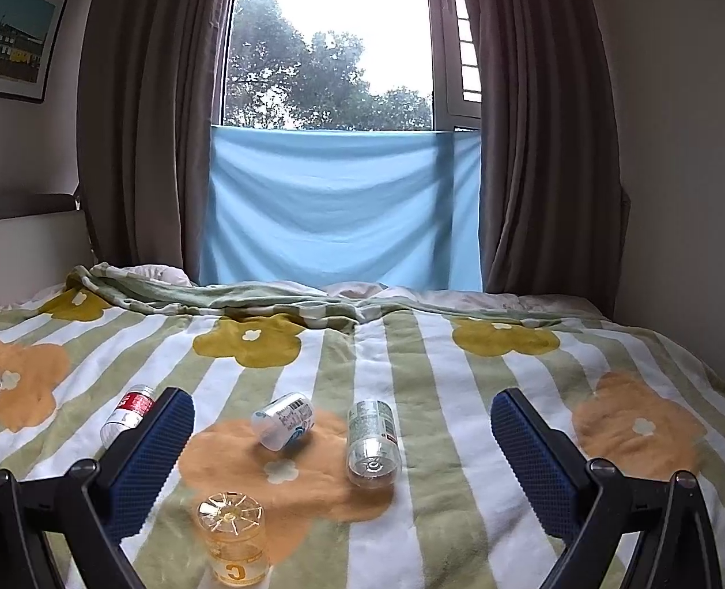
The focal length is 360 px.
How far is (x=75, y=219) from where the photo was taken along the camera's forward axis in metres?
0.98

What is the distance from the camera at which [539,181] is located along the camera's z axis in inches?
42.38

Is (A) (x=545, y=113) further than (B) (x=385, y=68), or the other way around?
(B) (x=385, y=68)

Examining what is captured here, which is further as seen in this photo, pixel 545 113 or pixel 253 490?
pixel 545 113

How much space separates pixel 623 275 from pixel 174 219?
1631 mm

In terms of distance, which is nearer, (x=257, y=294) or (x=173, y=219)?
(x=257, y=294)

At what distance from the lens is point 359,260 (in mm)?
1332

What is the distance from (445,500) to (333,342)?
0.45 meters

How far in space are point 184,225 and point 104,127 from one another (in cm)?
55.5

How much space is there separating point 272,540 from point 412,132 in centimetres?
130.1

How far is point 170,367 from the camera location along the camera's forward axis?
60.5 centimetres

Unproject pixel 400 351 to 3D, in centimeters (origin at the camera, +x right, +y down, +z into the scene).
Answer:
(7.5, 11.3, 69.4)

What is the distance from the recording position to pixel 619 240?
103.5cm

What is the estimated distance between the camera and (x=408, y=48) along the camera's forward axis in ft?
3.83

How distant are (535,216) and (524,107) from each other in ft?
1.25

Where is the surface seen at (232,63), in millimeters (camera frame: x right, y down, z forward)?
(-509, -938, 1138)

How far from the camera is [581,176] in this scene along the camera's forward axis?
41.60 inches

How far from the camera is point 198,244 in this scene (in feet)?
3.98

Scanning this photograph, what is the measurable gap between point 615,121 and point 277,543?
1496mm

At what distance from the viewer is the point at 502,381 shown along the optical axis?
57.7 cm

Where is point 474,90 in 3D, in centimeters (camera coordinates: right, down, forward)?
(45.2, -79.5, 117.5)

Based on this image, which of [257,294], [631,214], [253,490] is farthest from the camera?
[631,214]

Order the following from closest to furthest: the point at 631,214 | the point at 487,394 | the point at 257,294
the point at 487,394
the point at 257,294
the point at 631,214
